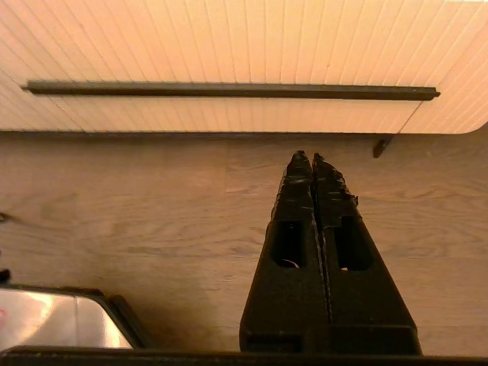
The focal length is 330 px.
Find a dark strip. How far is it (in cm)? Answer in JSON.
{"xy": [46, 88], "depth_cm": 45.5}
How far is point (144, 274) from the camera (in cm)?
64.5
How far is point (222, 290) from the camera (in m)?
0.629
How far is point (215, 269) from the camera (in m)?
0.644
